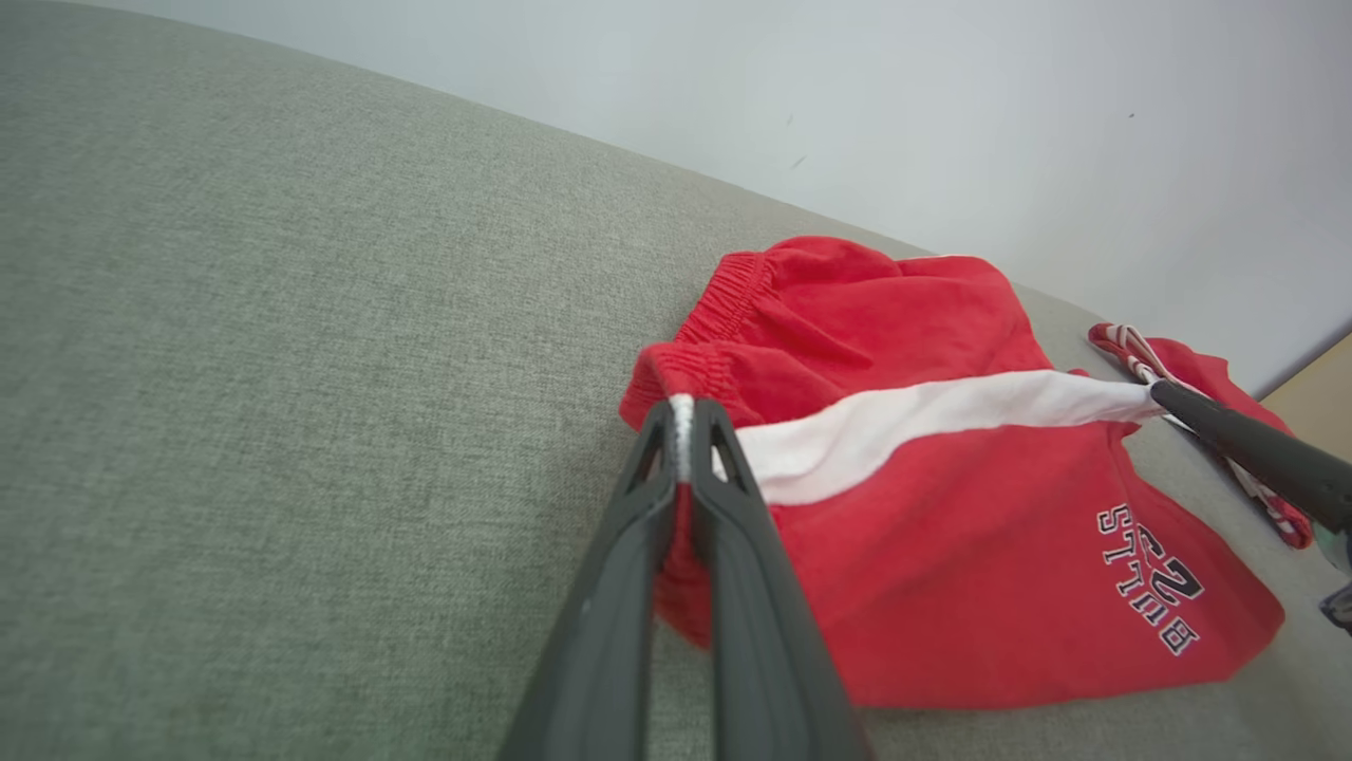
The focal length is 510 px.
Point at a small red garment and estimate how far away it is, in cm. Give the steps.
Location: (1020, 585)
Edge pixels: (763, 253), (1120, 692)
Size in pixels = √((1120 - 763)² + (692 - 253)²) = 566 px
Actual size ≈ 20.6 cm
Depth = focal length × actual size / size in pixels = 510 × 20.6 / 566 = 18.6 cm
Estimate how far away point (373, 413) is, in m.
0.137
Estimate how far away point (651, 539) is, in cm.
7.4
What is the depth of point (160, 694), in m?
0.088
